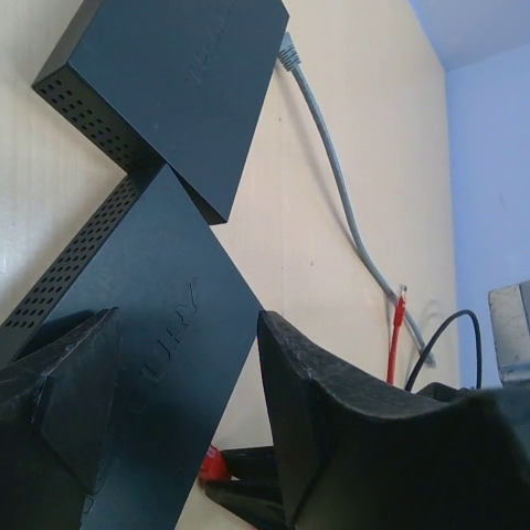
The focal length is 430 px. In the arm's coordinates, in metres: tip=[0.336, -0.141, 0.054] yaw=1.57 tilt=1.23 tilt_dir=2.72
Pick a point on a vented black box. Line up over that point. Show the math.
Vented black box: pixel (159, 80)
Going straight down, the gripper lands at: (145, 320)
Gap right in the picture ≈ 0.001 m
Gap up in the picture ≈ 0.097 m
Picture right, in the arm's axes = (cos(yaw), sin(yaw)) = (cos(1.57), sin(1.57)) = (0.001, 1.000)
Picture up, in the arm's axes = (-sin(yaw), cos(yaw)) = (-1.000, 0.001)
Move = gap right · picture right + gap up · picture up = 0.001 · (0.001, 1.000) + 0.097 · (-1.000, 0.001) = (-0.097, 0.001) m
Target = tip + move = (0.336, -0.141) + (-0.097, 0.001) = (0.239, -0.140) m
Distance to move = √((-0.097)² + 0.001²) = 0.097 m
Lined up to begin with (within 0.02 m)? 0.097 ≥ 0.02, so no
